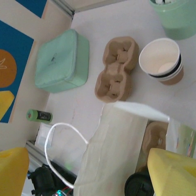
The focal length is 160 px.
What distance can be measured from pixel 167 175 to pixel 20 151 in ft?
0.240

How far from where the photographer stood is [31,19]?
714 mm

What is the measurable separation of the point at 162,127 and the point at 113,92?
0.597 ft

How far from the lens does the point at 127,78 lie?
47.8 centimetres

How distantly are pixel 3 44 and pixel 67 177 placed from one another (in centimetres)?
59.3

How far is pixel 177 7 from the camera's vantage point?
0.371m

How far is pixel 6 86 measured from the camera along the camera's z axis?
2.218 ft

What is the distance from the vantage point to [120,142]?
1.158 ft

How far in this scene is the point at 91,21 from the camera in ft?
2.410

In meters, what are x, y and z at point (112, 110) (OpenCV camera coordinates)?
(0.025, 0.022, 0.288)

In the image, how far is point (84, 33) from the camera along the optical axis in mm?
742

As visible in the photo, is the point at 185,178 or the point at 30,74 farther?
the point at 30,74

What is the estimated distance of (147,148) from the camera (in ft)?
1.412

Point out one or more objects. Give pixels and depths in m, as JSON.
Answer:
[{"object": "small green tube", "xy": [38, 116], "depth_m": 0.671}, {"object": "cardboard carrier", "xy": [156, 135], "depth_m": 0.444}, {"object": "mint box", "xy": [63, 61], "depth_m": 0.638}]

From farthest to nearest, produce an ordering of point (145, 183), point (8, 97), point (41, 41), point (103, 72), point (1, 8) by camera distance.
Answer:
point (41, 41) > point (1, 8) > point (103, 72) > point (145, 183) > point (8, 97)

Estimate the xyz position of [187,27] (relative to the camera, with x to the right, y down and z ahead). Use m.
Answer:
(0.234, -0.185, 0.436)

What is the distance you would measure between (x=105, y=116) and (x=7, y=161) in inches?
8.53

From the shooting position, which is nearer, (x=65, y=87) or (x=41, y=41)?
(x=65, y=87)
